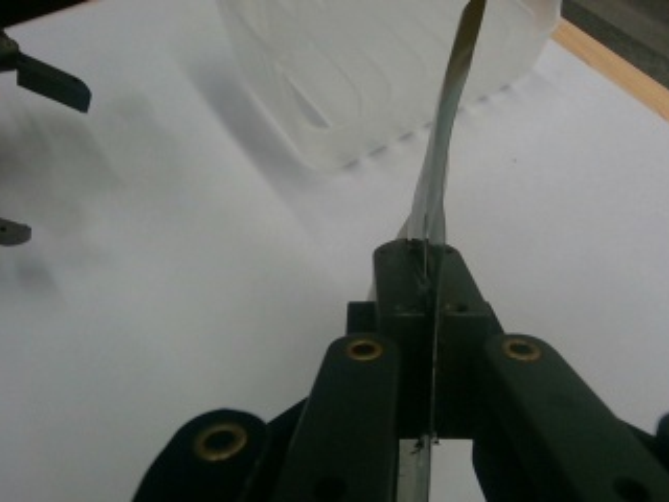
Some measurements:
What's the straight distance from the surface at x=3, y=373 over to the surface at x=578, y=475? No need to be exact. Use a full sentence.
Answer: The distance of the surface at x=3, y=373 from the surface at x=578, y=475 is about 12 in.
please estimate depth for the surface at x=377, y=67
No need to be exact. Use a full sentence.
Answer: In this image, the depth of the surface at x=377, y=67 is roughly 14 in.
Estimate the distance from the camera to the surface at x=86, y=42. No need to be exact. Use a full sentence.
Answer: The distance between the lens and the surface at x=86, y=42 is 16 in.
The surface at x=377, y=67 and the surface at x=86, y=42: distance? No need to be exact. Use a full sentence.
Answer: The surface at x=86, y=42 lies at a distance from the surface at x=377, y=67 of about 10 in.
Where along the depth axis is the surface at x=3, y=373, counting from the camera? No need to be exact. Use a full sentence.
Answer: The depth at the surface at x=3, y=373 is 11 in.
